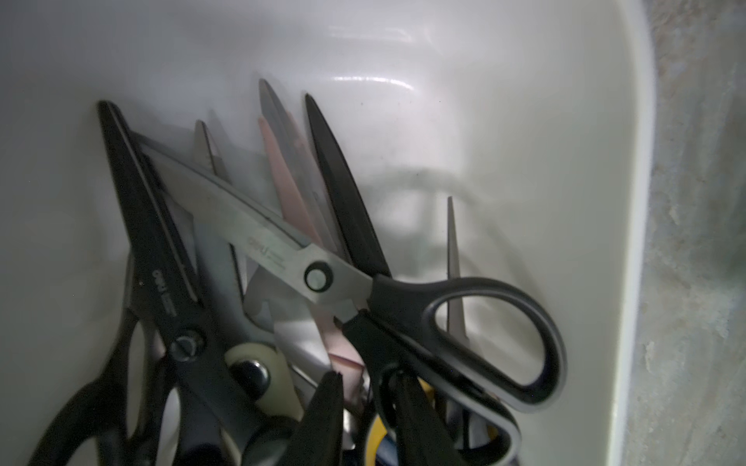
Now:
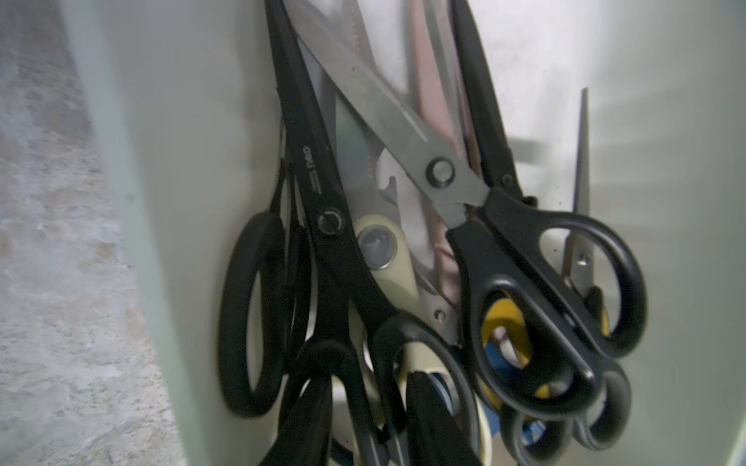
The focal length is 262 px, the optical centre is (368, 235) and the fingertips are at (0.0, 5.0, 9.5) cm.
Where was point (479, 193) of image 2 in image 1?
[363, 285]
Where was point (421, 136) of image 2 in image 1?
[294, 245]
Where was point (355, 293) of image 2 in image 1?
[224, 416]
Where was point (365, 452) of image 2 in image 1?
out of view
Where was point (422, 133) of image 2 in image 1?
[294, 241]
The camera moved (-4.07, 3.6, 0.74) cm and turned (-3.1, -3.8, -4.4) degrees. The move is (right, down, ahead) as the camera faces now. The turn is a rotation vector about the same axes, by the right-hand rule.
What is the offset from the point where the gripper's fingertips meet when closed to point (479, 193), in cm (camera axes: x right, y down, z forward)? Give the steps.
Match in image 1: (363, 285)
Lens distortion: small
With the camera's turn undone = (363, 285) rotated by (3.1, 3.8, 4.4) degrees = (377, 271)
Shift in x = 377 - 479 = -102 px
Pixels from centre = 377 - 368 = 9 px
Depth = (focal length × move right - pixels from centre × move ahead) / shift = (262 × (-4.07) - 9 × 0.74) / (-102) = (-1066.34 - 6.66) / (-102) = -1073 / (-102) = 10.5 cm
Right of the camera = (x - centre x) × depth / focal length = (479 - 368) × 10.5 / 262 = 4.4 cm
Down from the camera = (y - centre y) × depth / focal length = (193 - 235) × 10.5 / 262 = -1.7 cm
From the fingertips = (right, down, depth) - fingertips = (4.4, -1.7, 10.5) - (0.0, 5.0, 9.5) = (4.4, -6.7, 1.0) cm
Between the fingers? no
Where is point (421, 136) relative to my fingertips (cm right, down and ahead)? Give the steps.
Match in image 1: (294, 245)
Lens distortion: small
With the camera's turn undone = (294, 245) rotated by (3.1, 3.8, 4.4) degrees = (312, 226)
Shift in x = 312 - 421 = -109 px
Pixels from centre = 312 - 368 = -56 px
Depth = (focal length × move right - pixels from centre × move ahead) / shift = (262 × (-4.07) - (-56) × 0.74) / (-109) = (-1066.34 - (-41.44)) / (-109) = -1024.9 / (-109) = 9.4 cm
Right of the camera ≈ 1.9 cm
Down from the camera ≈ -3.4 cm
From the fingertips = (right, down, depth) - fingertips = (1.9, -3.4, 9.4) - (0.0, 5.0, 9.5) = (1.9, -8.4, -0.1) cm
Between the fingers? no
